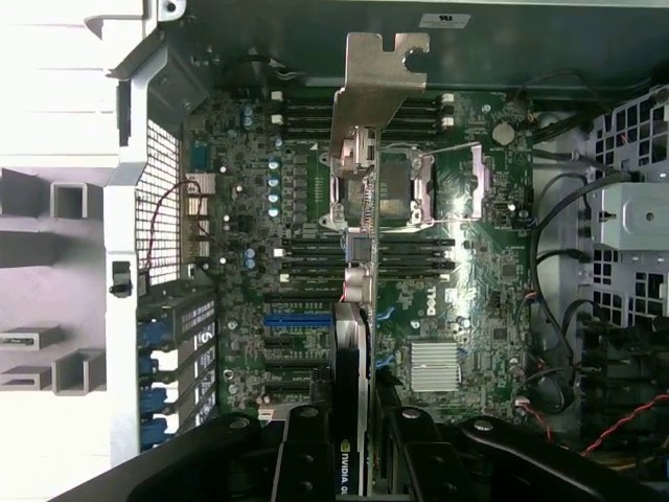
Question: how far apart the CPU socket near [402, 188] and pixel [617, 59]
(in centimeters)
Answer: 18.6 centimetres

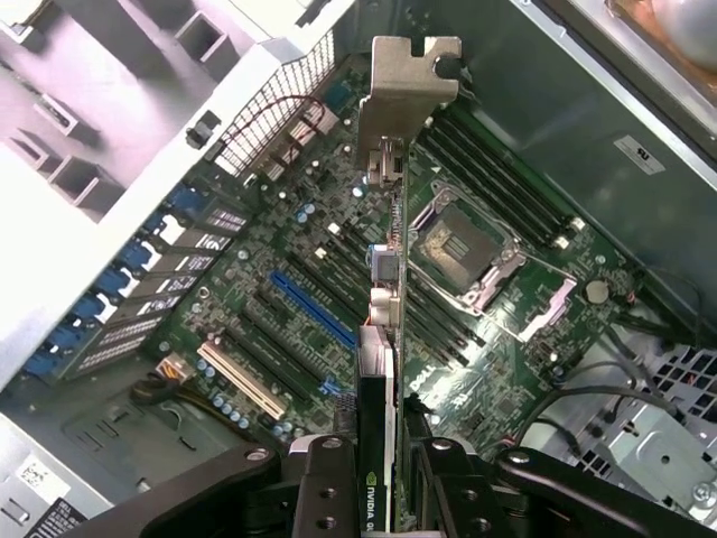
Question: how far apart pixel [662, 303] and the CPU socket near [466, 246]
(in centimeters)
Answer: 18.7 centimetres

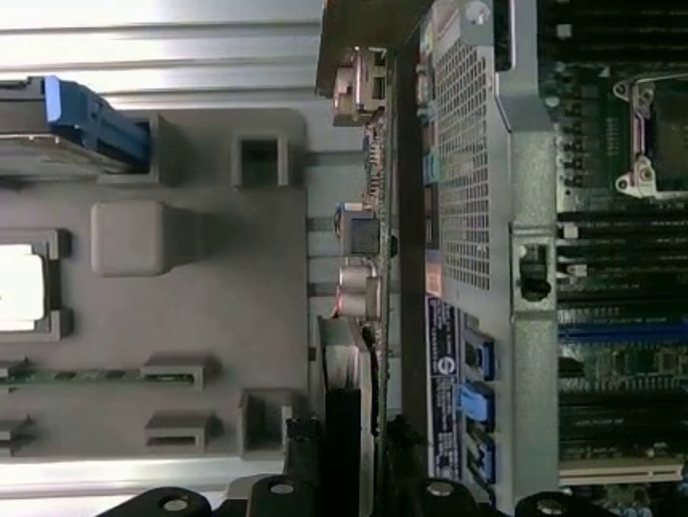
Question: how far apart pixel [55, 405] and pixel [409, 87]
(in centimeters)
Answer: 28.3 centimetres

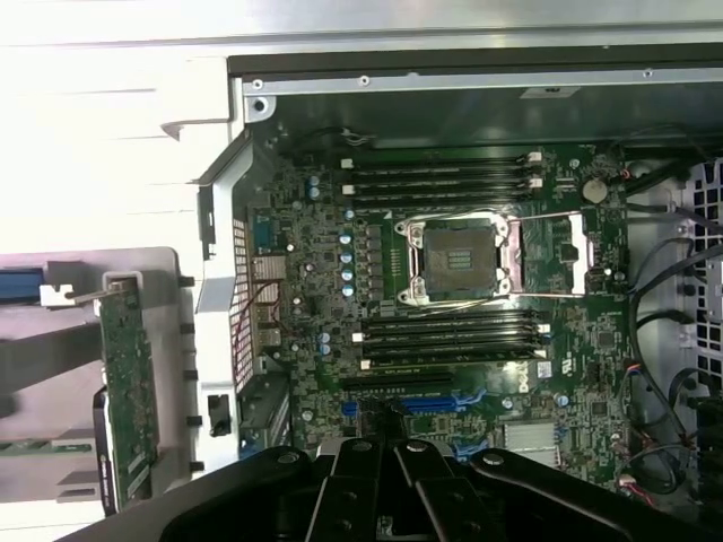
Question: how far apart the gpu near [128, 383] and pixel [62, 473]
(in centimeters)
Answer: 13.3 centimetres

